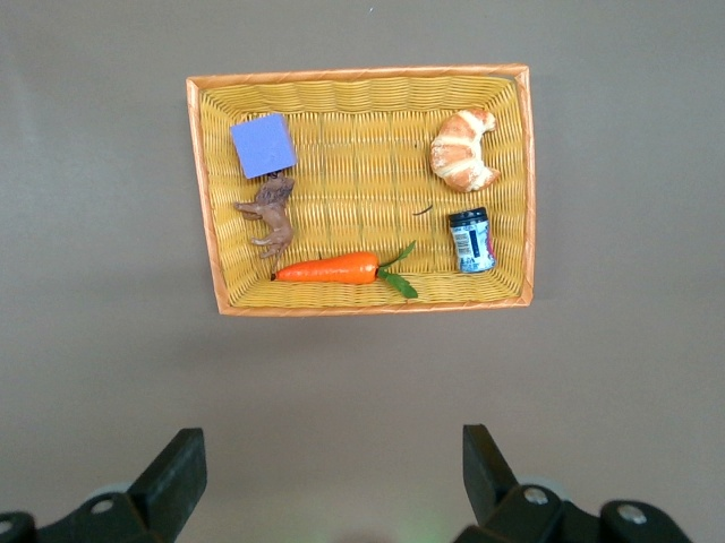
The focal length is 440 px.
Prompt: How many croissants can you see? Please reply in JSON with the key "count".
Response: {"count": 1}

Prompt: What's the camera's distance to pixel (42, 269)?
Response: ~59.0 cm

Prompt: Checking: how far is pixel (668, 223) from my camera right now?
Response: ~58.1 cm

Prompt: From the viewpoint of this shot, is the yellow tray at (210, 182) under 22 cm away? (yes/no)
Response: no

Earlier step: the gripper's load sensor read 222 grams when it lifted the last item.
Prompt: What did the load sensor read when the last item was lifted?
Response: 222 grams

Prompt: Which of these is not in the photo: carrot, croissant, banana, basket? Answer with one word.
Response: Banana

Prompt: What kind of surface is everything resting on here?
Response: A plain grey surface

